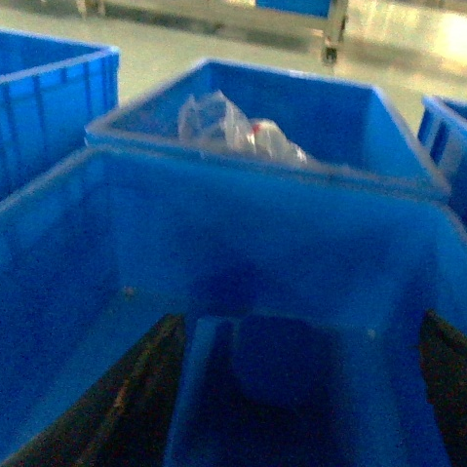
1. What's the lateral misalignment of the blue bin at [35, 252] relative to the jaws?
left 0.166 m
2. Would a 0.1 m advance of the TCP along its approach vector fall short of the blue bin at [35, 252]?
yes
